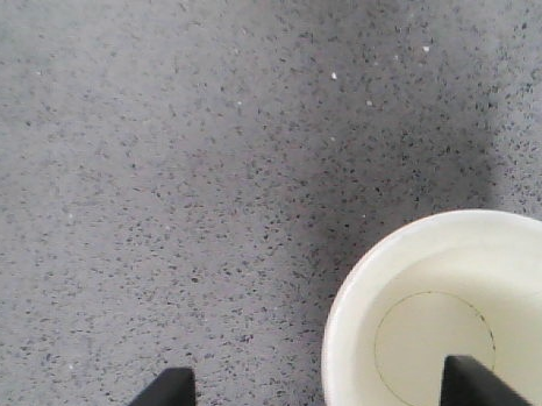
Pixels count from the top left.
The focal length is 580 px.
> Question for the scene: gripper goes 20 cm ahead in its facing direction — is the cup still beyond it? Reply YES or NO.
NO
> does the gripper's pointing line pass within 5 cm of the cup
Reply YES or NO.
NO
